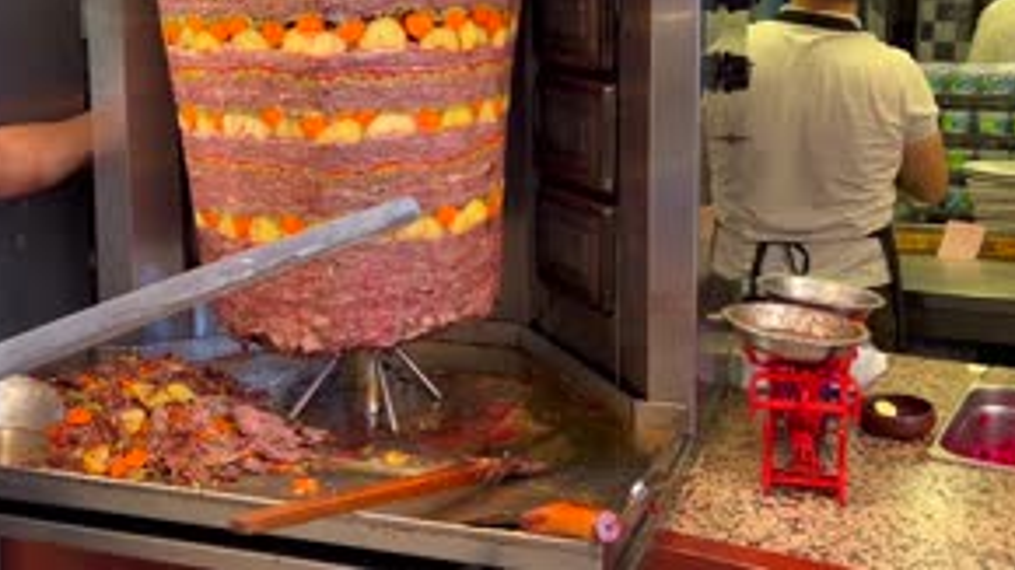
(1) Give me the range from the camera to the stainless steel bowl located at column 796, row 330.
a. 4.4 feet
b. 8.8 feet
Solution: b
(2) For this image, is the camera closer to the kitchen worker in white shirt located at column 820, row 124 or not, when compared with the stacked doner meat located at column 337, row 15?
a. No
b. Yes
Solution: a
(3) So how far away from us is the surface at column 579, row 8 in this picture?
a. 4.6 feet
b. 2.2 feet
c. 9.6 feet
Solution: c
(4) How far is the metal tray located at column 1006, row 424 from the stacked doner meat located at column 337, row 15?
a. 4.3 feet
b. 2.3 feet
Solution: a
(5) If you stretched a string from the red metal stand located at column 806, row 421 straight to the stainless steel bowl located at column 796, row 330, how long would it be?
a. 0.2 feet
b. 0.7 feet
c. 0.3 feet
d. 0.5 feet
Solution: d
(6) Compared with the metal tray located at column 1006, row 424, is the surface at column 778, row 124 farther from the camera?
a. Yes
b. No
Solution: a
